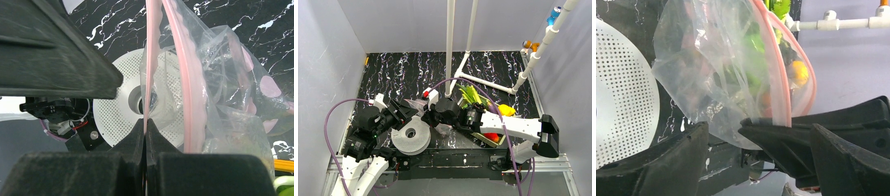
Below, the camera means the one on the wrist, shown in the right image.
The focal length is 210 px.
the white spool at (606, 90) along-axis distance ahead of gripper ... 7.1 cm
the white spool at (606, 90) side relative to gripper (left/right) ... Left
